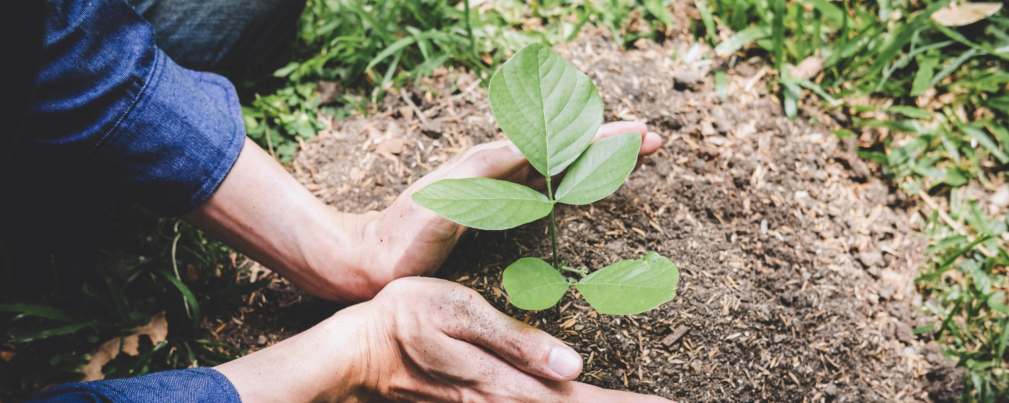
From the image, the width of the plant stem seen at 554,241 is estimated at 0.3 centimeters.
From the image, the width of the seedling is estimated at 12.5 centimeters.
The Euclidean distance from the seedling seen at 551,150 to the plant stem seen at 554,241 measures 4.5 centimeters.
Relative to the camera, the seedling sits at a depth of 28.6 centimeters.
